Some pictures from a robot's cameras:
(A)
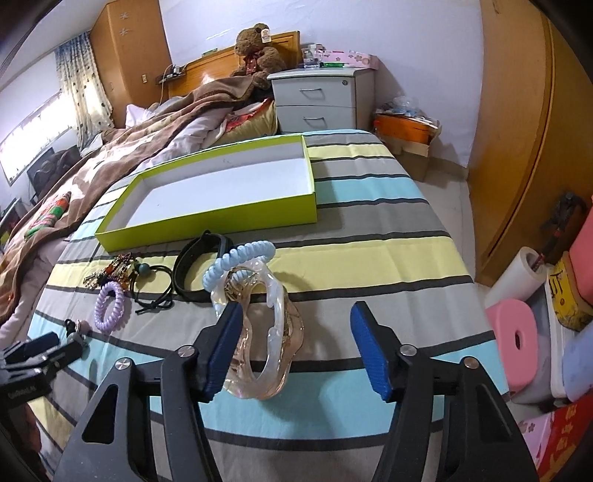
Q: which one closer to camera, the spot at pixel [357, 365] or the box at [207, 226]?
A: The spot at pixel [357, 365].
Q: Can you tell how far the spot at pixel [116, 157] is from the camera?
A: 31.5 in.
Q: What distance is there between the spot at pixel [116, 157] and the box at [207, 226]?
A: 42.5 in.
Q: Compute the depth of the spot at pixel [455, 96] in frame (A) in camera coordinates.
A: 31.7 in.
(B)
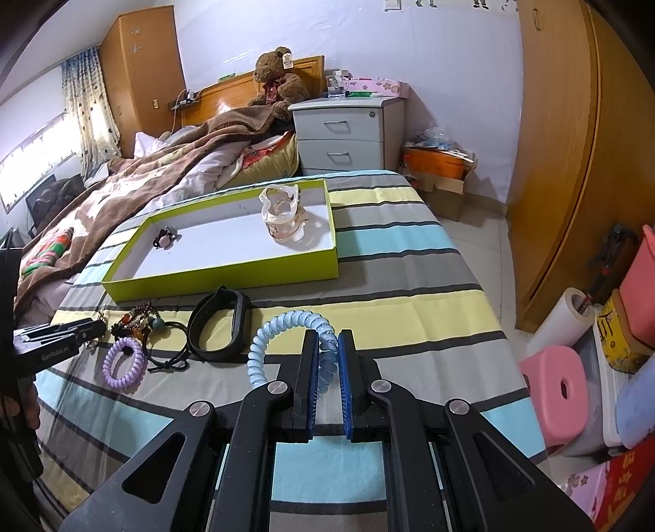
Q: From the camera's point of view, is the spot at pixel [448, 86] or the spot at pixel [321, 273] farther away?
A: The spot at pixel [448, 86].
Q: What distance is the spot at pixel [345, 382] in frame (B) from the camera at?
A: 3.2 in.
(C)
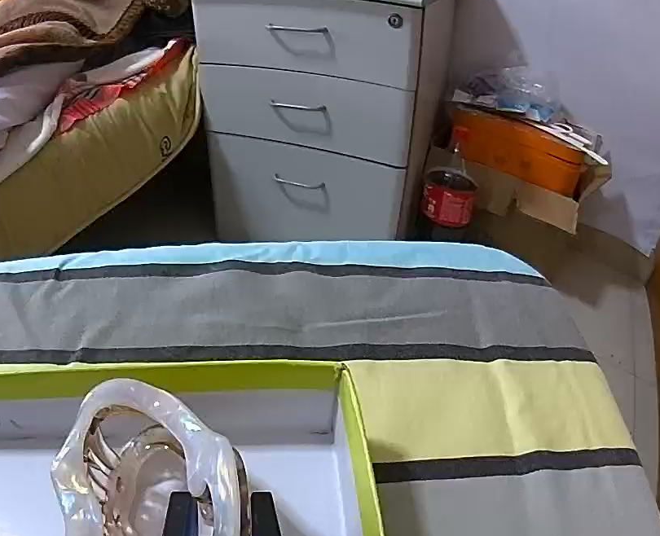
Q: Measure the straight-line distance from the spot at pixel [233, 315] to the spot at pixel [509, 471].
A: 5.0 in.
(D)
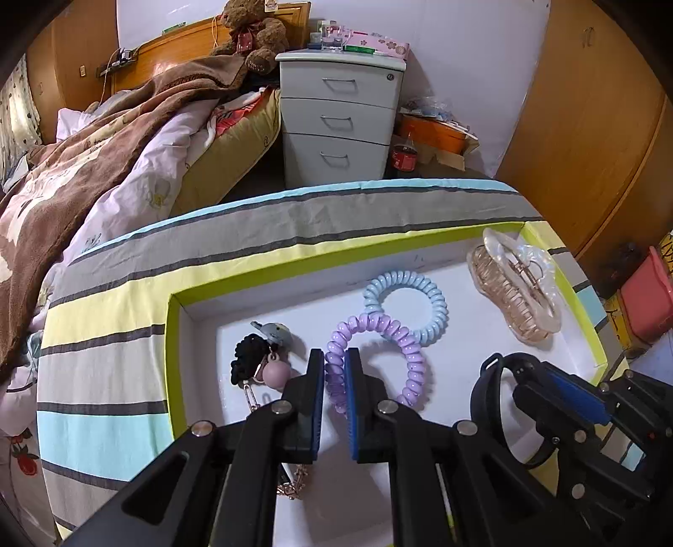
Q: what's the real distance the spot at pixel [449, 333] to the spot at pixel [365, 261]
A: 2.8 in.
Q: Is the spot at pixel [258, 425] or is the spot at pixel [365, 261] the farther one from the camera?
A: The spot at pixel [365, 261].
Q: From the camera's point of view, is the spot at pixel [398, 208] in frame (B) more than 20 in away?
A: No.
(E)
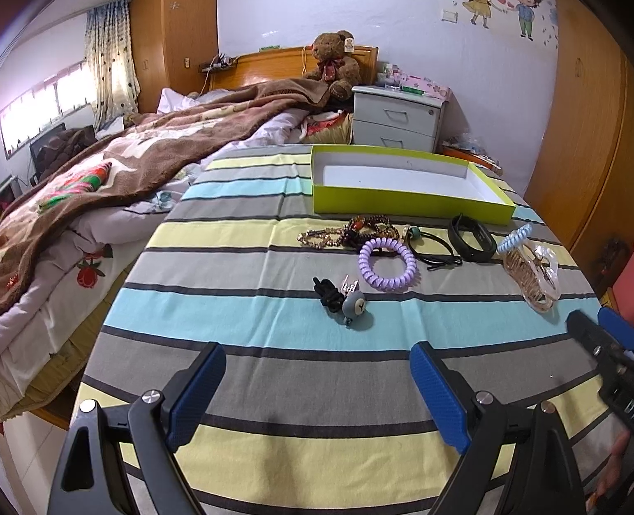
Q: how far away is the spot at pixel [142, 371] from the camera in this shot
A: 5.4 in.
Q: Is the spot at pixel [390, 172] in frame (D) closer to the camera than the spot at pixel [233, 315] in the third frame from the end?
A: No.
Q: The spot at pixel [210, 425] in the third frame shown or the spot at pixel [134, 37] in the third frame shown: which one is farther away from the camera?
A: The spot at pixel [134, 37] in the third frame shown.
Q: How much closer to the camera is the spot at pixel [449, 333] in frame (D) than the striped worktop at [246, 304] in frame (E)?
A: 1.4 in.
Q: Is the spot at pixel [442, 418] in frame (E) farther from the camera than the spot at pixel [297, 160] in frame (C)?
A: No.
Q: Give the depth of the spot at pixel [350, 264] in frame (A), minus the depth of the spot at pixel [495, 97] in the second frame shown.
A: -24.5 in.
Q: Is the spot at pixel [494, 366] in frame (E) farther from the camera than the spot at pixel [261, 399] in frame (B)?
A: Yes.
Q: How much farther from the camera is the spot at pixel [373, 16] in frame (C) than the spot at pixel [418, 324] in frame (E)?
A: 20.9 in.
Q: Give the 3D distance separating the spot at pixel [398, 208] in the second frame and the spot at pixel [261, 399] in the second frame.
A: 11.2 in.
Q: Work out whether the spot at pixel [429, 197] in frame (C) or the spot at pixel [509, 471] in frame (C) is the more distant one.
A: The spot at pixel [429, 197] in frame (C).
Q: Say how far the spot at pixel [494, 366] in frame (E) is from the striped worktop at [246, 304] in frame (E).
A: 7.9 in.
